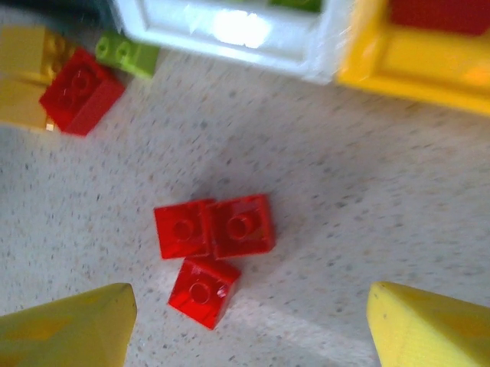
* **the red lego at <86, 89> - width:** 5 cm.
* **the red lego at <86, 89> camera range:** 19 cm.
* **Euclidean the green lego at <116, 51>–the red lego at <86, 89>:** 3 cm.
